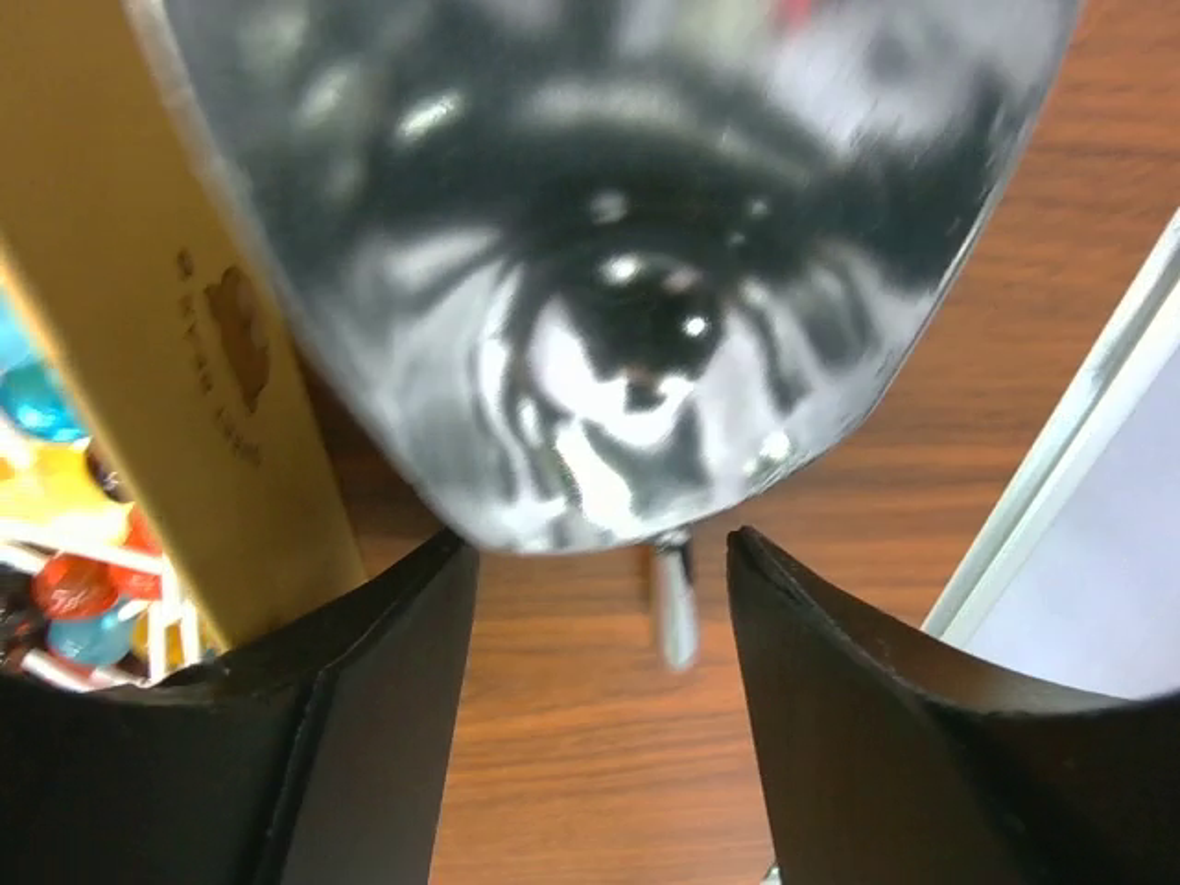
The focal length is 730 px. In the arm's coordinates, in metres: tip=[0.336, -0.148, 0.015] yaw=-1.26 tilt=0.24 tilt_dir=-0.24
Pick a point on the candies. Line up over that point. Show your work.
Candies: pixel (65, 590)
Spot straight below the gripper: (594, 519)
Offset right in the picture ≈ -0.099 m
Offset up in the picture ≈ 0.005 m (as if seen from straight overhead; perspective puts the point's pixel below the landing spot)
Picture right, in the arm's axes = (cos(yaw), sin(yaw)) = (cos(-1.26), sin(-1.26)) = (0.306, -0.952)
Picture up, in the arm's axes = (-sin(yaw), cos(yaw)) = (0.952, 0.306)
Move = offset right × picture right + offset up × picture up = -0.099 × (0.306, -0.952) + 0.005 × (0.952, 0.306) = (-0.026, 0.096) m
Target = tip + move = (0.336, -0.148) + (-0.026, 0.096) = (0.310, -0.052) m
Length of the move = √((-0.026)² + 0.096²) = 0.099 m
Lined up before moving (within 0.02 m)? 0.099 ≥ 0.02, so no
